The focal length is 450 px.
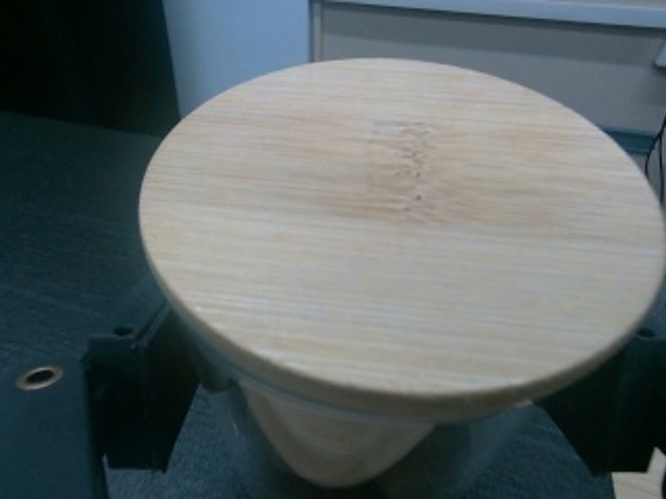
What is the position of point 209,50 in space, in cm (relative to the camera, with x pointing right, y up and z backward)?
(-43.7, 70.1, -157.4)

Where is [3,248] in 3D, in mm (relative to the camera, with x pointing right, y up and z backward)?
(-160, 0, -213)

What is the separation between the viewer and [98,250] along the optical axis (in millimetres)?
215

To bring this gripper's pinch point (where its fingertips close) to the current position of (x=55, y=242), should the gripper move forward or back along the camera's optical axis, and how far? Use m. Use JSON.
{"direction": "forward", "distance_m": 0.106}

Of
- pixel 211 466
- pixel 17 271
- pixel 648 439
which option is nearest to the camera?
pixel 648 439

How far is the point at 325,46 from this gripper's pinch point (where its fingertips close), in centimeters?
151.9

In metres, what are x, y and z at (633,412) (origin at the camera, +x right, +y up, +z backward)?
(0.047, -0.026, -0.072)

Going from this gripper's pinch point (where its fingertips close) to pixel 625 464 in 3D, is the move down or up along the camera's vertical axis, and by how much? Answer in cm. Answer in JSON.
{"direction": "down", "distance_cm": 2.9}

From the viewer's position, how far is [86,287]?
0.194 meters

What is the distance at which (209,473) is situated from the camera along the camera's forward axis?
0.447ft

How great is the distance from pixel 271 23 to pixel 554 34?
84.6 centimetres

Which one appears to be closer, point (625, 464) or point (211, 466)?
point (625, 464)

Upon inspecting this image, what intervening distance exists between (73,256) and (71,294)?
28mm

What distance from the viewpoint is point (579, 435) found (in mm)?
81

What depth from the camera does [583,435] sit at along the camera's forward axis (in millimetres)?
79

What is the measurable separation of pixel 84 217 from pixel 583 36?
4.565 feet

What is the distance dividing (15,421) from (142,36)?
1.673 m

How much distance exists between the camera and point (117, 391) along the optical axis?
69 millimetres

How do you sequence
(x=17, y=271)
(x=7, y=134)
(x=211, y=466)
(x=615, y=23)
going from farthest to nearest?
(x=615, y=23) > (x=7, y=134) > (x=17, y=271) > (x=211, y=466)

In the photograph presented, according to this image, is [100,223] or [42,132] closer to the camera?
[100,223]

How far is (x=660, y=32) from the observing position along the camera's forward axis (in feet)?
3.827

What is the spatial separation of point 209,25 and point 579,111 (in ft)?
3.973

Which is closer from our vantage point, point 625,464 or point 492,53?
point 625,464

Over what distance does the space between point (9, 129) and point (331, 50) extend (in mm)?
1308

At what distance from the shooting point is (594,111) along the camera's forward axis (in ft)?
4.365

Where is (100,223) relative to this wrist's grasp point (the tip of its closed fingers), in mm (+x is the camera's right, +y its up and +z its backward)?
(-127, 20, -120)

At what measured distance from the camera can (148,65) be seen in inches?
59.49
